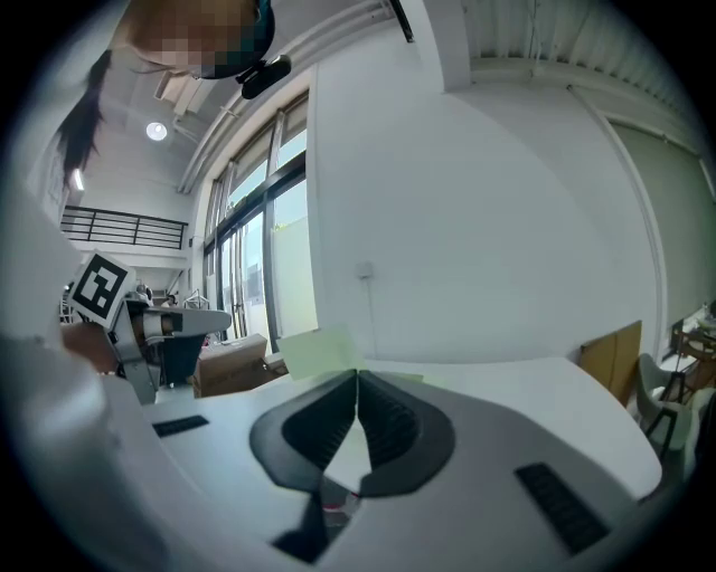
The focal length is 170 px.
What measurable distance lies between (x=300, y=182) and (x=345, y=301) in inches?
63.07

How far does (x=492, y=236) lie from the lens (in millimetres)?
641

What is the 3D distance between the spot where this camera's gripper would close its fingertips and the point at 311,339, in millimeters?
449

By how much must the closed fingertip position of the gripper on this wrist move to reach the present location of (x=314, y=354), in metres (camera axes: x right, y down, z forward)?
(-0.135, 0.157, 0.384)

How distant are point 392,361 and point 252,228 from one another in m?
2.454

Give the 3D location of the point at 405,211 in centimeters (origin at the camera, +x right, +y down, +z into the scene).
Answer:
(23.6, -39.7, 83.1)

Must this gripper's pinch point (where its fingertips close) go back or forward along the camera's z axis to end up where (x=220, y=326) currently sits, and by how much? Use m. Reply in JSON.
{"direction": "forward", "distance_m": 0.068}

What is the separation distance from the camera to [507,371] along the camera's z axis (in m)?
0.467

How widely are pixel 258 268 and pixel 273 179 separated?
1155mm

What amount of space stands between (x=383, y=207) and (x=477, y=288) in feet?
2.107

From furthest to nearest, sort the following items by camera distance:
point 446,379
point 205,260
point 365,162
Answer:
point 205,260 → point 365,162 → point 446,379

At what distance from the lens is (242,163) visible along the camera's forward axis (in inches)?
103.76

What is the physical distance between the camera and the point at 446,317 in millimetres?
734

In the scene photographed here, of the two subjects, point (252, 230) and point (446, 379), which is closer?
point (446, 379)

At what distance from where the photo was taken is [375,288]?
2.972 ft

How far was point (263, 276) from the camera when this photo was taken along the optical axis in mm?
1792

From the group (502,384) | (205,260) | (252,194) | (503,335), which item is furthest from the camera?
(205,260)

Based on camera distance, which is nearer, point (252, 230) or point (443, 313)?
point (443, 313)

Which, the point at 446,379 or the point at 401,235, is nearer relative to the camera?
the point at 446,379

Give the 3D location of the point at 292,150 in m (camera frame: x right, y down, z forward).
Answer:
(-0.922, -1.848, 1.816)

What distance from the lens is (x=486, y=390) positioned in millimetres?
411

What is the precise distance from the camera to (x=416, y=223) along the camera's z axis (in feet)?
2.644

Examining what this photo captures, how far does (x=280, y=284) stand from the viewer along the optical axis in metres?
1.792

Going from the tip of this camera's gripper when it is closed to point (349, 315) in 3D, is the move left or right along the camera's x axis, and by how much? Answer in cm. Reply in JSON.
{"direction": "left", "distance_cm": 5.9}

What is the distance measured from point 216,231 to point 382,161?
3.464 meters

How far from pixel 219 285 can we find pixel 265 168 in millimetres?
2163

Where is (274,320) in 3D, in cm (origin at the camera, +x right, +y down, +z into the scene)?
(-98.3, 38.1, 178.2)
